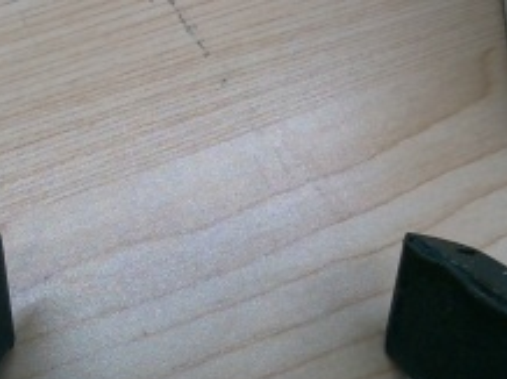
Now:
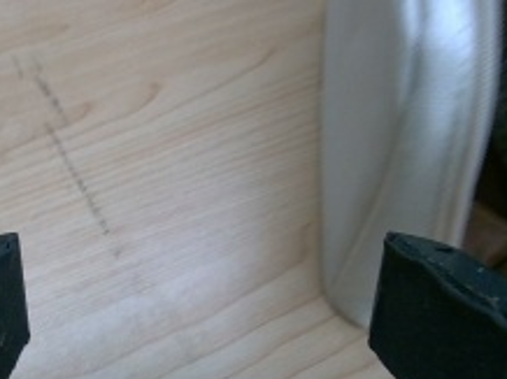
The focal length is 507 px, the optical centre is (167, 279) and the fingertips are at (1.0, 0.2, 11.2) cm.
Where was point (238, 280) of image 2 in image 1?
[398, 116]
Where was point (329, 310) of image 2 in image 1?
out of view
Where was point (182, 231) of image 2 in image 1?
[312, 55]
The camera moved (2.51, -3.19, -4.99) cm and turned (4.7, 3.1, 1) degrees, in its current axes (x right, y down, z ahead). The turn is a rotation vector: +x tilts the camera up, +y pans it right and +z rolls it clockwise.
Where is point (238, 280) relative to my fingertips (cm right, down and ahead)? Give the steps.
Same point in image 1: (398, 116)
Lens distortion: small
With the camera's turn undone = (398, 116) rotated by (-4.7, -3.1, -1) degrees = (359, 160)
Parallax in x = 359 - 238 = 121 px
Pixels from centre = 359 - 167 = 192 px
Depth = (focal length * move right - pixels from centre * move ahead) / parallax = (507 * 2.51 - 192 * (-4.99)) / 121 = (1272.57 - (-958.08)) / 121 = 2230.65 / 121 = 18.4 cm
Right of the camera = (x - centre x) * depth / focal length = (238 - 167) * 18.4 / 507 = 2.6 cm
Down from the camera = (y - centre y) * depth / focal length = (280 - 279) * 18.4 / 507 = 0.0 cm
From the fingertips = (right, down, depth) - fingertips = (2.6, 0.0, 18.4) - (1.0, 0.2, 11.2) = (1.6, -0.2, 7.2) cm
Between the fingers? no
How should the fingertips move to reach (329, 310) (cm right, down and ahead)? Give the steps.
Same point in image 1: out of view, so can't triangulate
Depth by eye ≈ 18.0 cm
Right of the camera = (x - centre x) * depth / focal length = (329 - 167) * 18.0 / 507 = 5.8 cm
Down from the camera = (y - centre y) * depth / focal length = (310 - 279) * 18.0 / 507 = 1.1 cm
From the fingertips = (right, down, depth) - fingertips = (5.8, 1.1, 18.0) - (1.0, 0.2, 11.2) = (4.8, 0.9, 6.8) cm
Between the fingers? no
